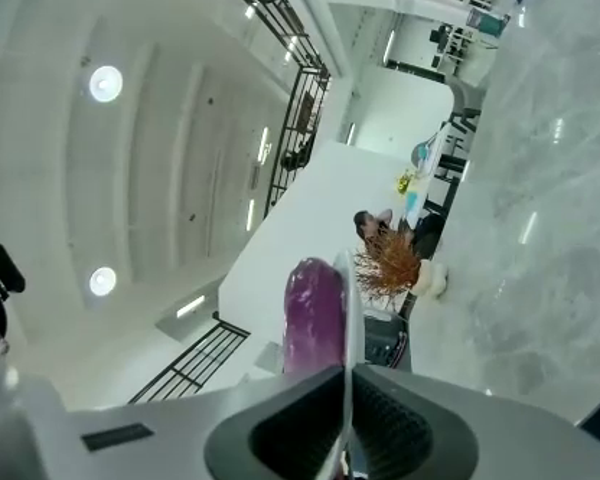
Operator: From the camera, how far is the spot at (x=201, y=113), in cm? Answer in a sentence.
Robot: The spot at (x=201, y=113) is at a depth of 556.1 cm.
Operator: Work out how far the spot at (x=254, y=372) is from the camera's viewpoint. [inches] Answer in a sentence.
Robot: The estimated depth of the spot at (x=254, y=372) from the camera is 148.8 in.
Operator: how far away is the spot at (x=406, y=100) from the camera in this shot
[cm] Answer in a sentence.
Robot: The spot at (x=406, y=100) appears at a camera distance of 482.2 cm.
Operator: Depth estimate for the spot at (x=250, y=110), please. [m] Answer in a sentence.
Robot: The z-distance from the camera to the spot at (x=250, y=110) is 6.843 m.
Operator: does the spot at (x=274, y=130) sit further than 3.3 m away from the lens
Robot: Yes
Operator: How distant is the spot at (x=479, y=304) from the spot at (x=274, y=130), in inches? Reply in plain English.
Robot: Straight-line distance, the spot at (x=274, y=130) to the spot at (x=479, y=304): 354.1 in.
